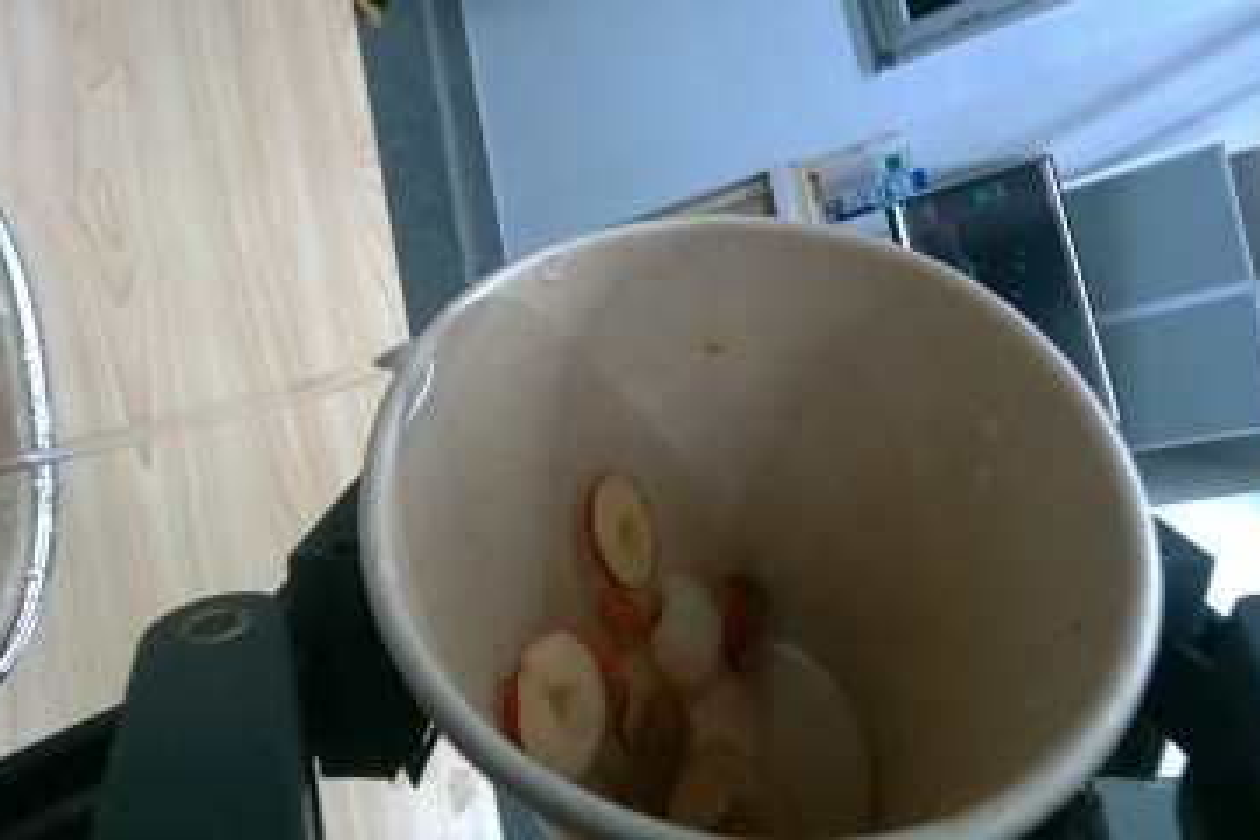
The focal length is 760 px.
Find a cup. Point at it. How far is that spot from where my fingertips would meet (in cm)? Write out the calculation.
Where the fingertips would meet: at (705, 464), depth ~ 11.2 cm
Cup: at (852, 425), depth ~ 10.7 cm
Ahead = object depth - fingertip depth = 10.7 - 11.2 = -0.5 cm
Right of the fingertips ~ 2.0 cm
Down from the fingertips ~ -0.6 cm
Distance = sqrt(ahead**2 + right**2 + down**2) = sqrt((-0.5)**2 + 2.0**2 + (-0.6)**2) = 2.1 cm
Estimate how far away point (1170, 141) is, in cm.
170.5
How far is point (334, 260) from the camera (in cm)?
45.2
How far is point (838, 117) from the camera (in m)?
1.401
